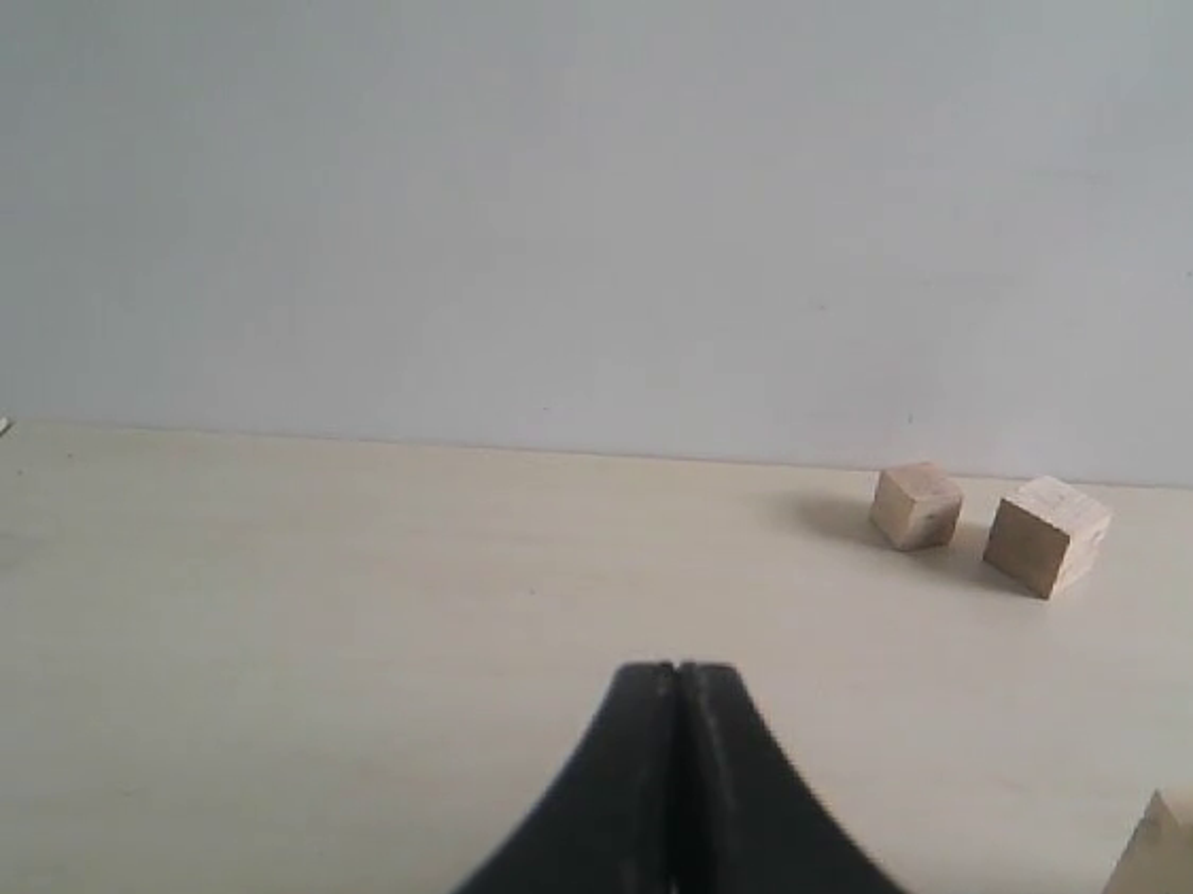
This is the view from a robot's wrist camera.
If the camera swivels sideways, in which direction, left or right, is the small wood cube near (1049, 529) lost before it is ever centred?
Left
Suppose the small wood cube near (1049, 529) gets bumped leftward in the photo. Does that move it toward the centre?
Yes
